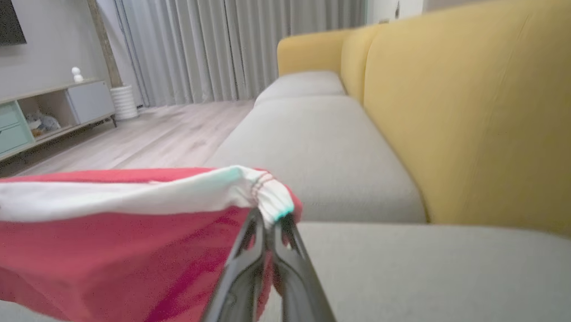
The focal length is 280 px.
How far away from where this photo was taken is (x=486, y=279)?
1.020 ft

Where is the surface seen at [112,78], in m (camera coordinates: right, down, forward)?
(-1.946, -0.929, 3.075)

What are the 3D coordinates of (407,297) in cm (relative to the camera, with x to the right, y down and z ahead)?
(13.1, 14.6, 29.0)

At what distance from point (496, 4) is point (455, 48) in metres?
0.086

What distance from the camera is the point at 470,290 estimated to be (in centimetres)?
29.7

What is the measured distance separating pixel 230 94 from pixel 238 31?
76.7 cm

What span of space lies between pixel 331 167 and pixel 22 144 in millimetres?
2391

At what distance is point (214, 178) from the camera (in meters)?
0.105

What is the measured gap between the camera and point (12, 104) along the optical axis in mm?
1844

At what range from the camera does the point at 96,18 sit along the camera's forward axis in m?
2.899

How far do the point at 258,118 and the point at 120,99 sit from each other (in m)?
2.606

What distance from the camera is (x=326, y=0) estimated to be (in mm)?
3347

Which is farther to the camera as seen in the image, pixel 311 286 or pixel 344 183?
pixel 344 183

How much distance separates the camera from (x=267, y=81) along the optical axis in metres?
3.715

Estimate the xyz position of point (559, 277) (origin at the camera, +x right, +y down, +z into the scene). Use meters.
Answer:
(0.317, 0.133, 0.312)

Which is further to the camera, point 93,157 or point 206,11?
point 206,11

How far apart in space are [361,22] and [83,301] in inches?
148.92

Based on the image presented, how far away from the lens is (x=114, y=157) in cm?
200.8

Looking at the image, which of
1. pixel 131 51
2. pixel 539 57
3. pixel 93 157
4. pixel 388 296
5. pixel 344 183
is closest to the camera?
pixel 388 296

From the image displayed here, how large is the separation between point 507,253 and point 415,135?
393 mm

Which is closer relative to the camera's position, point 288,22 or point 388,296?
point 388,296

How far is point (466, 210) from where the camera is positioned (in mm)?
515

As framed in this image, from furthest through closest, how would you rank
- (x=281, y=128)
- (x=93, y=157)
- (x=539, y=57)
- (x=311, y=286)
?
(x=93, y=157), (x=281, y=128), (x=539, y=57), (x=311, y=286)
